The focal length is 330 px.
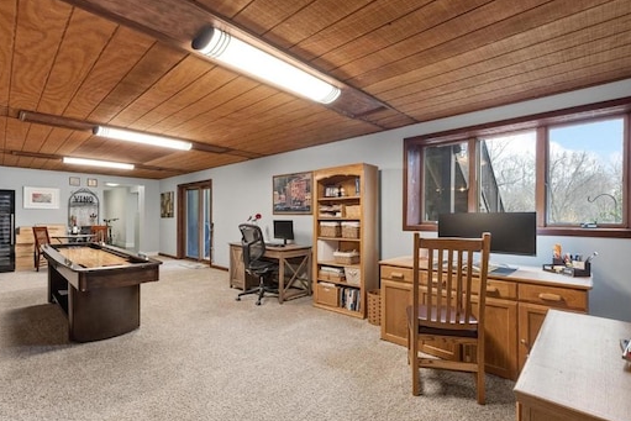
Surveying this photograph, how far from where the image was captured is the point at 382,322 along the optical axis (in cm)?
314

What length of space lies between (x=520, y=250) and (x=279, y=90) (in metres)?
2.40

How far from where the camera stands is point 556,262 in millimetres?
2700

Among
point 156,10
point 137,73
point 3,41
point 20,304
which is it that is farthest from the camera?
point 20,304

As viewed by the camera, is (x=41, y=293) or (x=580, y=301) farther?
(x=41, y=293)

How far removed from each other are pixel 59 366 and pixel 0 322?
172 centimetres

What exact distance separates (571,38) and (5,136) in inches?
246

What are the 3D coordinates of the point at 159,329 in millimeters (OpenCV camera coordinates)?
(-1632, 1247, 3408)

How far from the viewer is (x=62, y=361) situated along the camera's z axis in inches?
104

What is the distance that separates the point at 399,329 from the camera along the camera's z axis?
303cm

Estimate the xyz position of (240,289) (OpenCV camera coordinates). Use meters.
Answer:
(-1.21, 1.28, 5.24)

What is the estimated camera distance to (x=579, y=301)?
2147mm

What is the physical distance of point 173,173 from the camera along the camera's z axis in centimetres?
808

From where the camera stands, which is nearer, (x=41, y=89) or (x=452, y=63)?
(x=452, y=63)

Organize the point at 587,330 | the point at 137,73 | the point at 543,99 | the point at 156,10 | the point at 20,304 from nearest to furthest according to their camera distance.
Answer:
1. the point at 587,330
2. the point at 156,10
3. the point at 137,73
4. the point at 543,99
5. the point at 20,304

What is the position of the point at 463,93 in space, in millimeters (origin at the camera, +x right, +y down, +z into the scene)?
(1307, -1032, 2895)

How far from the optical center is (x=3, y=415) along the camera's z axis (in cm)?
192

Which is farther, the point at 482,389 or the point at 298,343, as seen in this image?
the point at 298,343

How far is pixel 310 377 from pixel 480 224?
6.29ft

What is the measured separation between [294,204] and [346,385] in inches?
136

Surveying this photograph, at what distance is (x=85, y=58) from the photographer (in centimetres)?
226

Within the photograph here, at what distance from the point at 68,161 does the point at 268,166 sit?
3699mm

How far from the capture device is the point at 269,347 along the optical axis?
2.94 m
